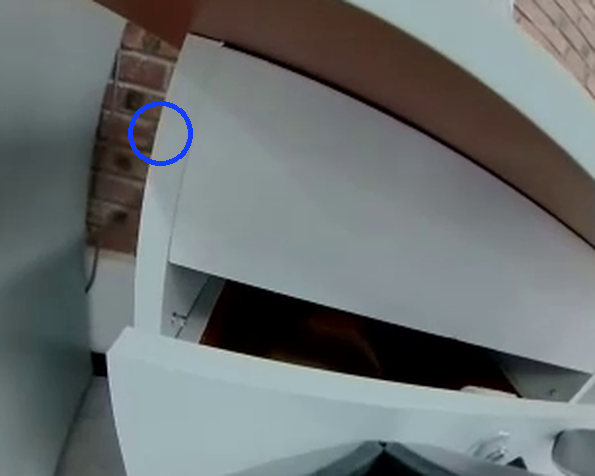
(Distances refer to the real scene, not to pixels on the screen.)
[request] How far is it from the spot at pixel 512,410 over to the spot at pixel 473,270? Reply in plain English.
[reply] They're about 71 mm apart.
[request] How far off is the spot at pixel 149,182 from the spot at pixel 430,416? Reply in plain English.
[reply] I get 137 mm.
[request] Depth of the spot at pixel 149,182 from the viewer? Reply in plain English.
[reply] I'd say 103 mm.
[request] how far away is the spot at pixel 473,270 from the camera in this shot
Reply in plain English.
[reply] Its depth is about 112 mm.
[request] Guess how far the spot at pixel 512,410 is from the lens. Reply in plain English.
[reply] About 95 mm.
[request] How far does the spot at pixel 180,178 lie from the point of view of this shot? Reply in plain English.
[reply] 103 mm or so.
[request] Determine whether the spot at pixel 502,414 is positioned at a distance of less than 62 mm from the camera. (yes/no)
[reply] no
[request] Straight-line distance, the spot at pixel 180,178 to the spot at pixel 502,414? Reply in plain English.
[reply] 162 mm or so.
